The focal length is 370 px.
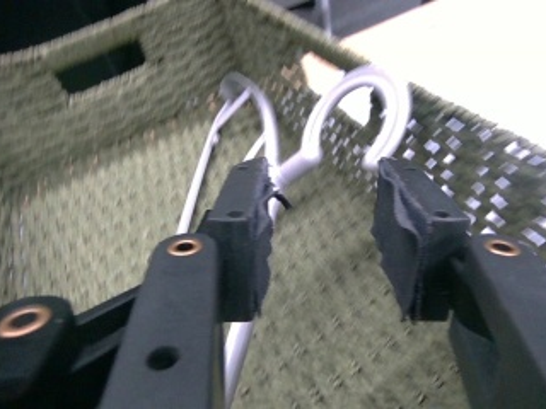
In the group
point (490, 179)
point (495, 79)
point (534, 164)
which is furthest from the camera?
point (495, 79)

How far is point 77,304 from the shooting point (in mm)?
265

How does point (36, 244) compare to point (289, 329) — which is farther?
point (36, 244)

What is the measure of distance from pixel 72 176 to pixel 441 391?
357mm

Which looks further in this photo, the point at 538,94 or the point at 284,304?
the point at 538,94

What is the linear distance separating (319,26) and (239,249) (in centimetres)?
198.9

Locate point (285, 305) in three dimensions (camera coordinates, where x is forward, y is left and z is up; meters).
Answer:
(0.236, -0.009, -0.065)

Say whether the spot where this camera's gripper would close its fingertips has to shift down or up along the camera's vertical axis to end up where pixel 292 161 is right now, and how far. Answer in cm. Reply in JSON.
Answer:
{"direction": "up", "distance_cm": 2.6}

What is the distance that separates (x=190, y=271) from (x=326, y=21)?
1989mm

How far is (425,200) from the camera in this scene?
3.45 inches

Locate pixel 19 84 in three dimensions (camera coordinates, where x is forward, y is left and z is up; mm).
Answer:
(329, 215, 103)

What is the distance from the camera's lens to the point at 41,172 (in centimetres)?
37.0

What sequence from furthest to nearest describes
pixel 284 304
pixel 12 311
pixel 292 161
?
1. pixel 284 304
2. pixel 292 161
3. pixel 12 311

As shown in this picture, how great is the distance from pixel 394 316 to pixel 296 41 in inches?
7.64

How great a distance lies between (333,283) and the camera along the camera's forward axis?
0.24 m

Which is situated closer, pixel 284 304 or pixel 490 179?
pixel 490 179

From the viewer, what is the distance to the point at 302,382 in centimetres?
20.4

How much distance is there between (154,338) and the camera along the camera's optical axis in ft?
0.18

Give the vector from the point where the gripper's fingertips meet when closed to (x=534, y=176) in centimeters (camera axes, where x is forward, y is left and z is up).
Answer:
(2.4, -8.3, 1.3)

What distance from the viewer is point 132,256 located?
28.8cm

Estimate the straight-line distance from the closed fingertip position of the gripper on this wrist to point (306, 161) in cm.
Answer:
9.7

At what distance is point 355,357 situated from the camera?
20.8 centimetres

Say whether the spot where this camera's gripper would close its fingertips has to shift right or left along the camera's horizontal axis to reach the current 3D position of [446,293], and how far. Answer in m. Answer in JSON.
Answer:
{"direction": "right", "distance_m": 0.023}

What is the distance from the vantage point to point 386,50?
1.452 ft

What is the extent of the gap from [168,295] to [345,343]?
17.4cm

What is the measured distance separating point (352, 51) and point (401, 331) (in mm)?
164

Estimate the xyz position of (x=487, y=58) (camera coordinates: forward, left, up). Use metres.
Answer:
(0.392, -0.237, 0.162)
